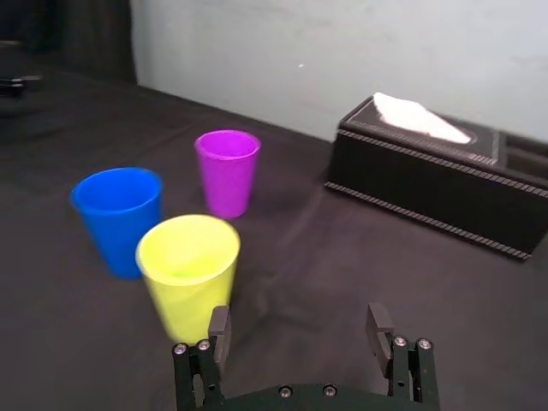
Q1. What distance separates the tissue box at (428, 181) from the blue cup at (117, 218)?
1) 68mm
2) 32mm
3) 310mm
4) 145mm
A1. 3

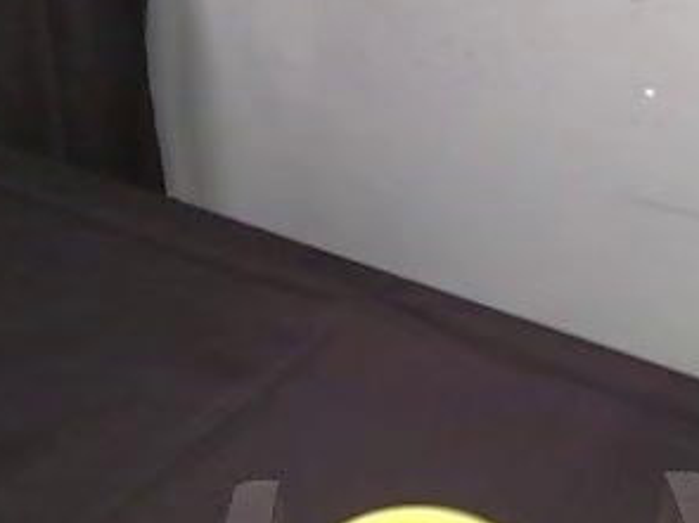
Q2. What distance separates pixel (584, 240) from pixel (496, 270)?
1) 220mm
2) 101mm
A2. 2

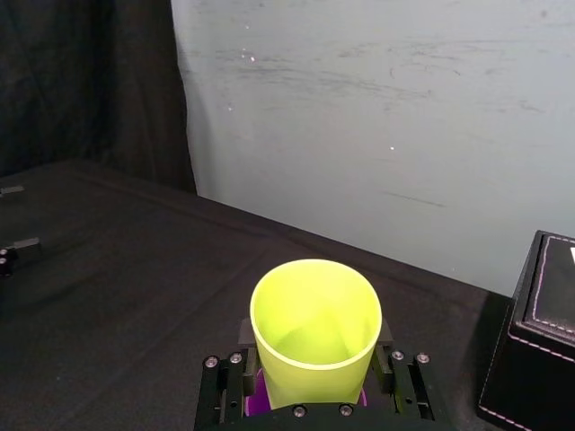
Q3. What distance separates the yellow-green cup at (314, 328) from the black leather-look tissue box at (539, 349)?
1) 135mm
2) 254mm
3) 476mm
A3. 1

